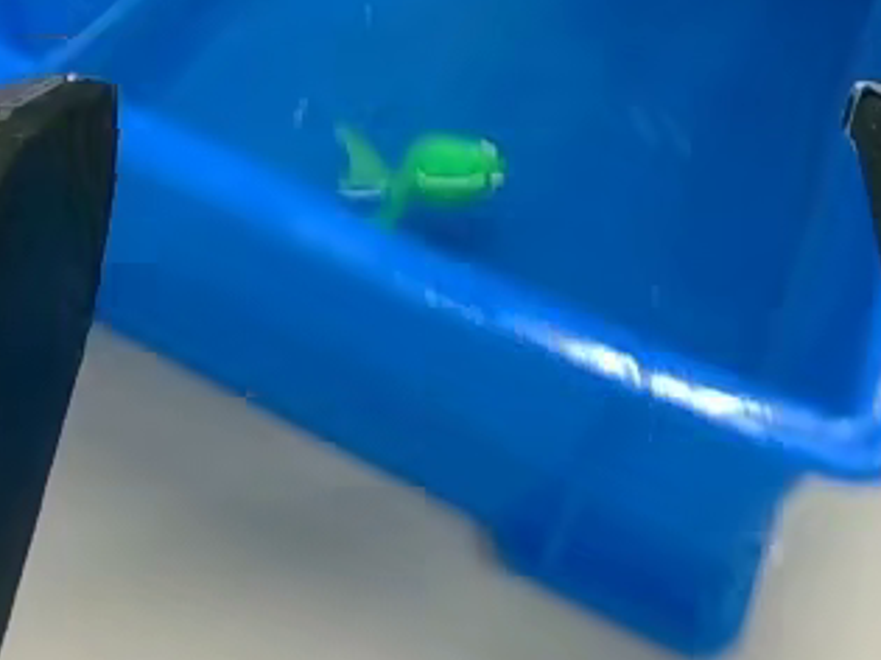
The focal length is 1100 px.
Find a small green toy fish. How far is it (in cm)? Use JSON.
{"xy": [446, 171], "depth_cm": 23.1}
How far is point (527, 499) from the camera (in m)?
0.185
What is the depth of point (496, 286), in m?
0.151
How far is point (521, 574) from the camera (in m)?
0.197
